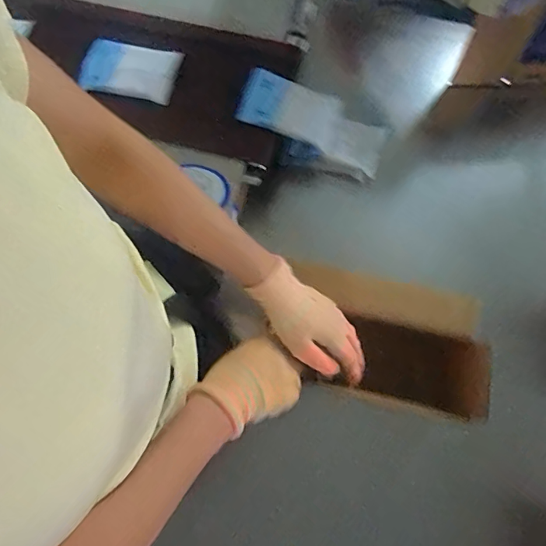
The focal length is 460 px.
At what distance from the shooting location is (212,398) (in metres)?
0.441

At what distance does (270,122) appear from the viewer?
650 mm

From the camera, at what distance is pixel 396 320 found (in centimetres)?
54.7

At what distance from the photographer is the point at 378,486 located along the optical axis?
2.680ft

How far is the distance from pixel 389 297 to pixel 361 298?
3.2 centimetres

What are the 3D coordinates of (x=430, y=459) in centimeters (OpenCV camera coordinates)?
(29.4, 34.7, 86.6)

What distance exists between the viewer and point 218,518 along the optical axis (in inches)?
29.66

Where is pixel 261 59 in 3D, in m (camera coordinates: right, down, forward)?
(-0.017, -0.317, 0.686)

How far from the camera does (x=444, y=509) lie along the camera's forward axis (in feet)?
2.659

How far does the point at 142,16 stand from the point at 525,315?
86.4 centimetres

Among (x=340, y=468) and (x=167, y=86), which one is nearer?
(x=167, y=86)

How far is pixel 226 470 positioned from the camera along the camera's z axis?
2.634ft

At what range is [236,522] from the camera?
75.5cm

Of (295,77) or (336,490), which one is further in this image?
(336,490)

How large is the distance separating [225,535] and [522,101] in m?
0.840

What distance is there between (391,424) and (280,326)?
53.3 cm

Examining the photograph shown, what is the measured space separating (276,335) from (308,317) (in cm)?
3.9

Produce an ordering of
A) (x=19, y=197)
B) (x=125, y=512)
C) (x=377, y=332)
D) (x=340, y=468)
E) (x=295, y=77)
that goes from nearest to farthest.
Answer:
1. (x=19, y=197)
2. (x=125, y=512)
3. (x=377, y=332)
4. (x=295, y=77)
5. (x=340, y=468)

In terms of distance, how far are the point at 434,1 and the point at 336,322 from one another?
2.191 feet

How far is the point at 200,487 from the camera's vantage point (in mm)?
774

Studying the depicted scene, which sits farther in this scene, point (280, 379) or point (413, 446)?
point (413, 446)

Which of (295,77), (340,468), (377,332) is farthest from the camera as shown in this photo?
(340,468)

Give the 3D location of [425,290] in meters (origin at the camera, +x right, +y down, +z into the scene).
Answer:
(0.179, 0.020, 0.544)
